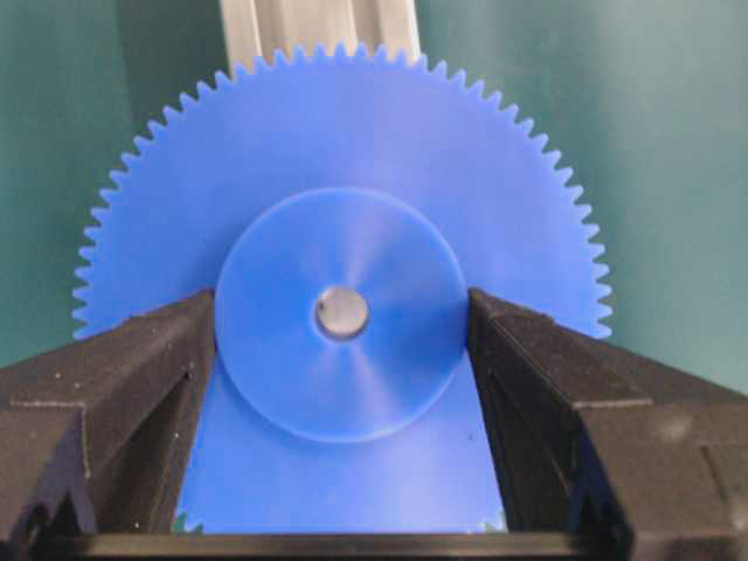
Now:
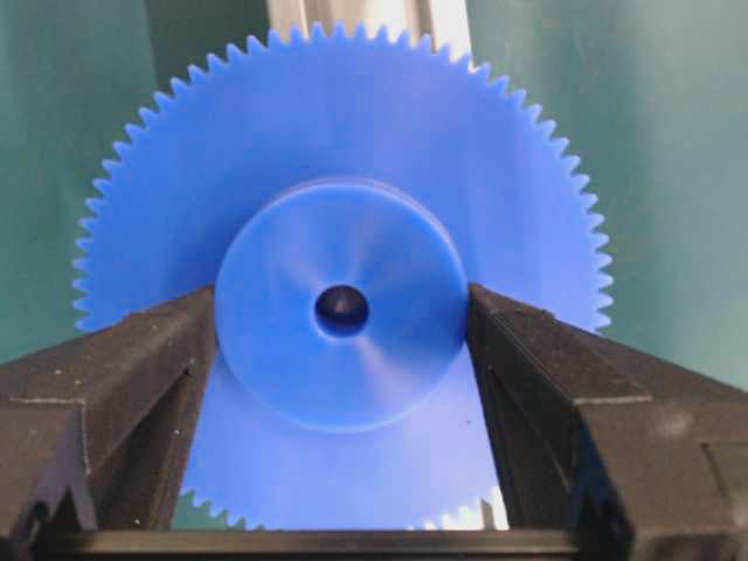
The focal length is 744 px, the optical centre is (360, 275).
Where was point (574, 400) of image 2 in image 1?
on the gripper
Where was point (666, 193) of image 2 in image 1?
hidden
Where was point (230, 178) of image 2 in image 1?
hidden
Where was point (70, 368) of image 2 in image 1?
on the gripper
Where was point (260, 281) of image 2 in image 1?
moved
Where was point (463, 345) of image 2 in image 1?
moved
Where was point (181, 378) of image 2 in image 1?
on the gripper
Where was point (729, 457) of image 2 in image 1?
on the gripper
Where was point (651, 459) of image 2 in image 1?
on the gripper
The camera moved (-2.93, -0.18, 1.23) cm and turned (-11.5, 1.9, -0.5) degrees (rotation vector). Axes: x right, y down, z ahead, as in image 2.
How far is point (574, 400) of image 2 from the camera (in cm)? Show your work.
Match in image 1: it moves with the camera, so can't triangulate
Depth ≈ 10.0 cm
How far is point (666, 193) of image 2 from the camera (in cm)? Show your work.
Match in image 1: hidden, so can't triangulate
Depth ≈ 22.4 cm
